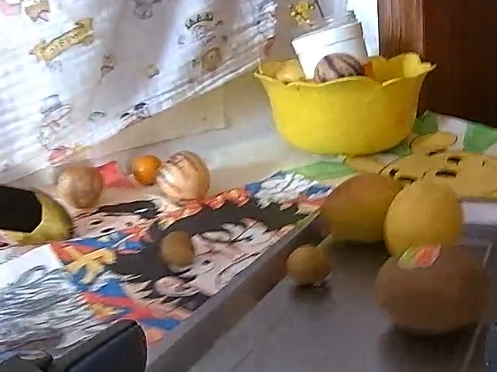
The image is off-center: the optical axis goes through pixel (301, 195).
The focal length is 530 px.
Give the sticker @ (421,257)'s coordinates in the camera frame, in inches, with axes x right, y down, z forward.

2.3, 1.3, 11.0

